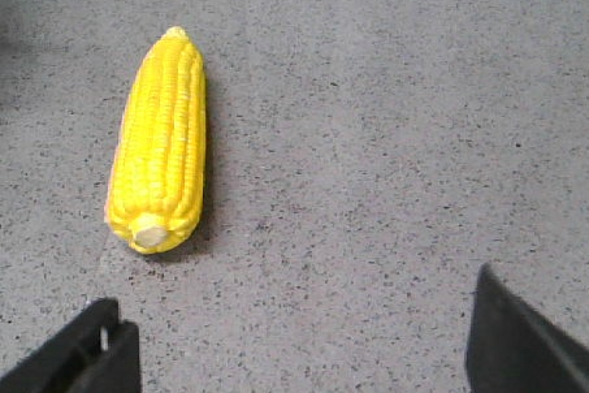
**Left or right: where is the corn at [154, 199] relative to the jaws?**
left

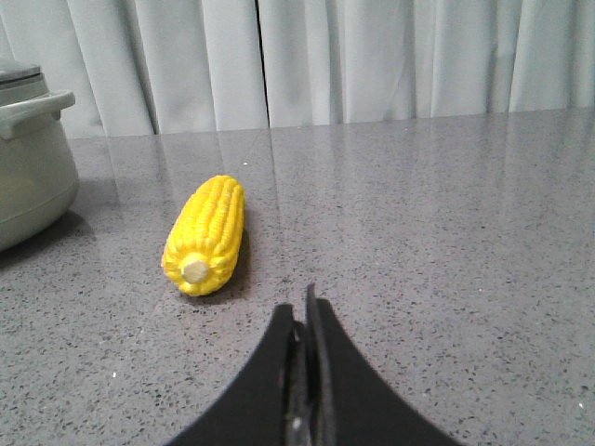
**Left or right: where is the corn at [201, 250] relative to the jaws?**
left

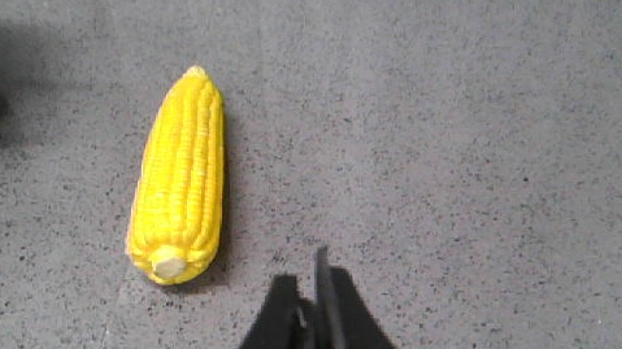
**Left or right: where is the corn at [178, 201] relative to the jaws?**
left

